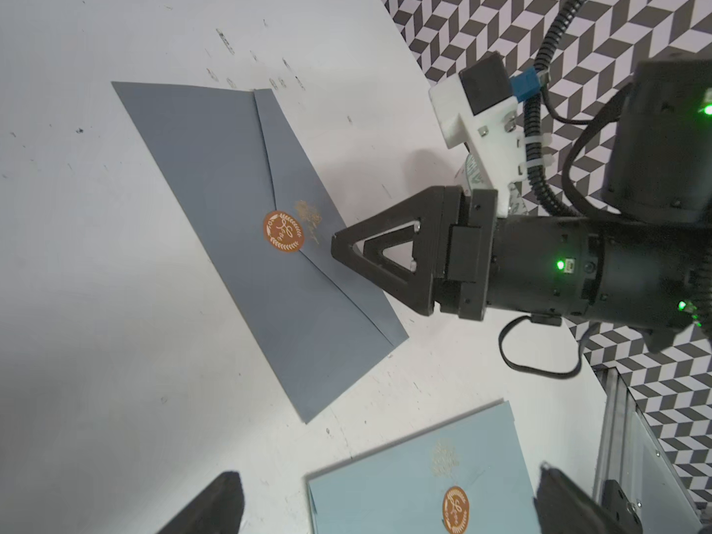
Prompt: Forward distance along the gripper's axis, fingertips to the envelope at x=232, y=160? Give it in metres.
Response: 0.186 metres

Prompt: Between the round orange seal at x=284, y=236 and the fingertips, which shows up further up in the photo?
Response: The round orange seal at x=284, y=236

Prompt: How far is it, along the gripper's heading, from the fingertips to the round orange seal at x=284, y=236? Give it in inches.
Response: 6.6 inches

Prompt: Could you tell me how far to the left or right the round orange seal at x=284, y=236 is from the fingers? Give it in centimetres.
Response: Left: 6.4 centimetres

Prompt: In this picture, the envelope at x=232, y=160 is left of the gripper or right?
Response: Left

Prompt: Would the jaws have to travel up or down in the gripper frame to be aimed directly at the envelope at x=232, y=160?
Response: Up

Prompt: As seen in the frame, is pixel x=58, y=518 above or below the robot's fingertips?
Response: Below

